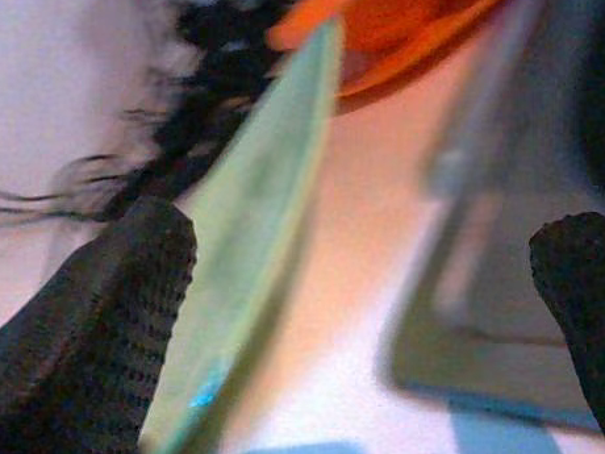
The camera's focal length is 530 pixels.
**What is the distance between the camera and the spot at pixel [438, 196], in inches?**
8.6

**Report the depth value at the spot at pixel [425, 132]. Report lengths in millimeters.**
265

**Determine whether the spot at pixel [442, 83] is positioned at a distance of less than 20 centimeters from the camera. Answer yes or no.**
No

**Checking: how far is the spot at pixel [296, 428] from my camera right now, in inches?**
7.8

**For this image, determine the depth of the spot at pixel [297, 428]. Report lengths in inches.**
7.8

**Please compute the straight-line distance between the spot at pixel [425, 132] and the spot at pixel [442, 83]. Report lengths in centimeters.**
4.1

